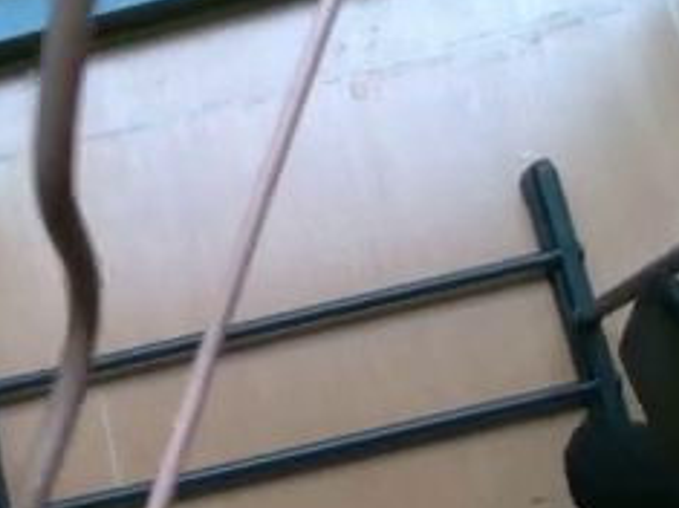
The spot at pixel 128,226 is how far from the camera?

It's 114.6 cm away.

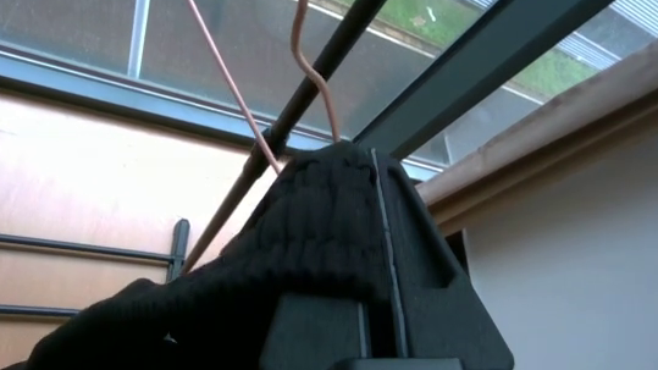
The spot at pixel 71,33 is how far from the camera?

It's 102.4 cm away.

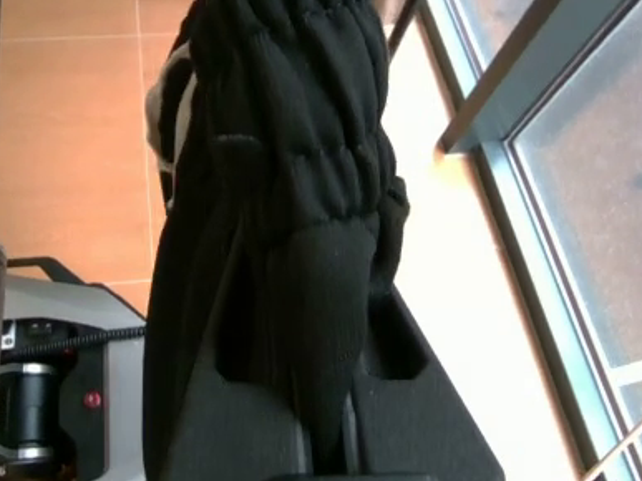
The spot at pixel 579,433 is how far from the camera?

It's 129.6 cm away.

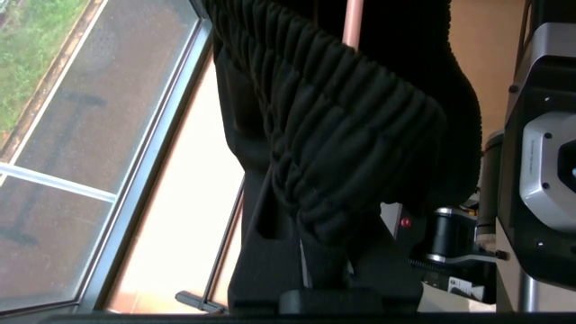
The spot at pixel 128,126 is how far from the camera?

It's 124.3 cm away.

